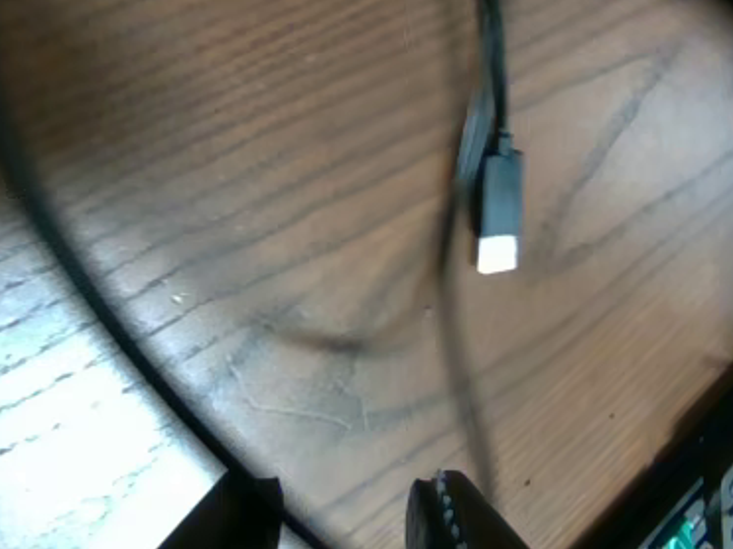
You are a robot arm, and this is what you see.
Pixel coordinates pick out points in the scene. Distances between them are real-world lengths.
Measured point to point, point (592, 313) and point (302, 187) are 6.0 in apart.
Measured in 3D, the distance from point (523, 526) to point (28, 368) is 8.5 in.
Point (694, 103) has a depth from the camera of 10.8 in.
